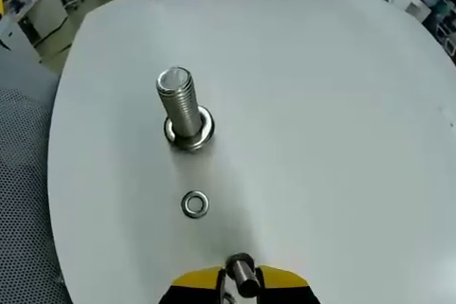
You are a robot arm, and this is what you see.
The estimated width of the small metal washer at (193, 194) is 2.0 cm.
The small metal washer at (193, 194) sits 14.6 cm from the camera.
